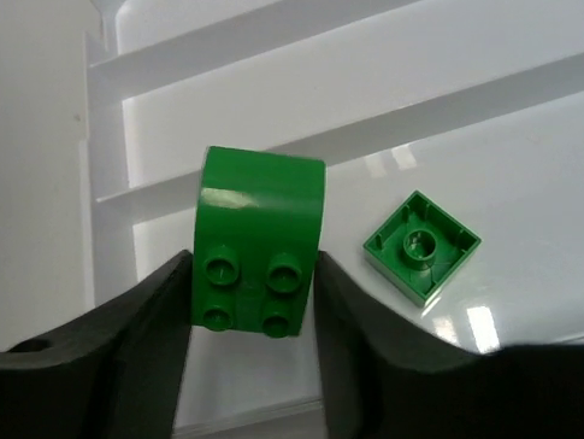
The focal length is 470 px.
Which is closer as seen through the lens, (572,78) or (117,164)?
(572,78)

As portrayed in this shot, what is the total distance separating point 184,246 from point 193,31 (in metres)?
0.110

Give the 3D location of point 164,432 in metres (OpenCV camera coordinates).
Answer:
(-0.030, 0.050, 0.111)

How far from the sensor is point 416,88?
0.766ft

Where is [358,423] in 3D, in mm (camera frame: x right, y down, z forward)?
(11, 34, 78)

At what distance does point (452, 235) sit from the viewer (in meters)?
0.186

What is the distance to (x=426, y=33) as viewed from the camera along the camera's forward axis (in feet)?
0.799

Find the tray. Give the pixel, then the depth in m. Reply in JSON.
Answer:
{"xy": [430, 58], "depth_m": 0.237}

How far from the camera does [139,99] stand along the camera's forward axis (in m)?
0.267

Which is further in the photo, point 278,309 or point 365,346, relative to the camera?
point 278,309

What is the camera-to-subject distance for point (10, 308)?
0.241 meters

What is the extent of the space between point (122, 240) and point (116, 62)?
0.096 metres

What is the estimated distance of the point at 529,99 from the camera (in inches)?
8.45

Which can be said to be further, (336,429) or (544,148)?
(544,148)

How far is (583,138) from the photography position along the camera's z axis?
0.209m

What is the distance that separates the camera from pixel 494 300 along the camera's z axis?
194 mm

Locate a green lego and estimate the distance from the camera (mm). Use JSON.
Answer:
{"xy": [257, 215], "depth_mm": 120}

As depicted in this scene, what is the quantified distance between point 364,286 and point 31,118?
22.7 cm

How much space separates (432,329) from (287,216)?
0.344ft
